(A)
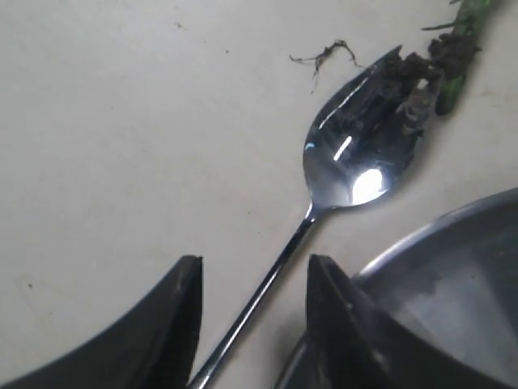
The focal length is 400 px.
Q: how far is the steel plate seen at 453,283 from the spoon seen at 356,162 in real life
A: Roughly 5.8 cm.
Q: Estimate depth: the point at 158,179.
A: Roughly 16.5 cm.
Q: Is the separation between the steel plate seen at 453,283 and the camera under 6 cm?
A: No.
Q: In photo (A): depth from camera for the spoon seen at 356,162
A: Roughly 14.9 cm.
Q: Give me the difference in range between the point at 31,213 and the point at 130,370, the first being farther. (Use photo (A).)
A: Roughly 11.0 cm.
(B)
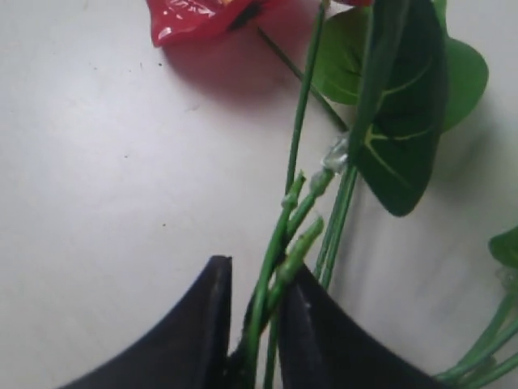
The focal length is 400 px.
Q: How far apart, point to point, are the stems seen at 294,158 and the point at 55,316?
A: Roughly 12.6 cm.
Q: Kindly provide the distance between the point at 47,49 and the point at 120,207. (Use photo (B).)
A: Roughly 10.3 cm.
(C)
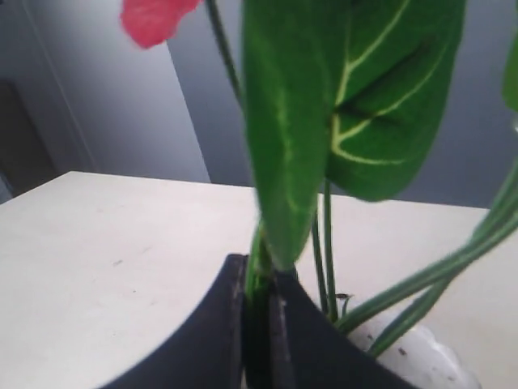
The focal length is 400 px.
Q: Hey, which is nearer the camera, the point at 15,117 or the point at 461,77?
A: The point at 461,77.
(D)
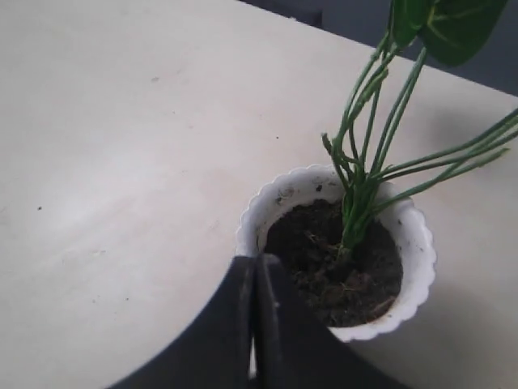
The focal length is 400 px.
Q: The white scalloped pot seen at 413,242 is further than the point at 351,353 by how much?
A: Roughly 18.6 cm.
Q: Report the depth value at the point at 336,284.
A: Roughly 27.9 cm.
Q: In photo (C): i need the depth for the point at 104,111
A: Roughly 124.7 cm.
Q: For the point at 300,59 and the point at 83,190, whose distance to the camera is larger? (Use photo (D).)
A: The point at 300,59.
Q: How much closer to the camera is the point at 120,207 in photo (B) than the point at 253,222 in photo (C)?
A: 23.5 cm.
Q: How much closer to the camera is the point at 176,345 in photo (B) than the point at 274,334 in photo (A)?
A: 9.1 cm.
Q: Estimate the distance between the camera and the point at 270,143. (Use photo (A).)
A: Roughly 15.9 cm.
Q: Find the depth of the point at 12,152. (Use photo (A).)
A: Roughly 17.3 cm.
